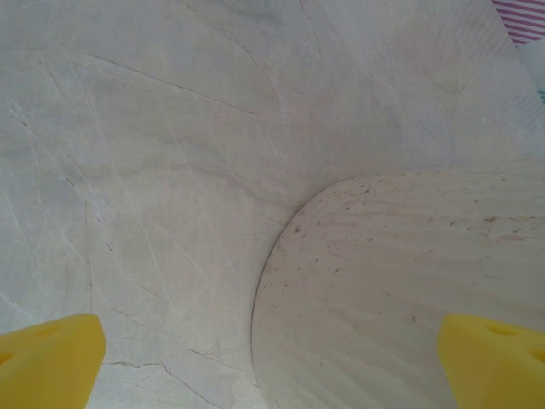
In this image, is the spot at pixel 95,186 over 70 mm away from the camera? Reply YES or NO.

YES

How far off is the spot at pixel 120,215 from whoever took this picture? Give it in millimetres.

roughly 181 mm

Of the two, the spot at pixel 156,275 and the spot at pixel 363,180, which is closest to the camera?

the spot at pixel 156,275

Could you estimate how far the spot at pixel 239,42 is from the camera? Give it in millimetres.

roughly 213 mm

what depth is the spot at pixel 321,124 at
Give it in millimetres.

roughly 253 mm

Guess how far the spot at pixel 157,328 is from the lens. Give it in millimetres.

roughly 194 mm

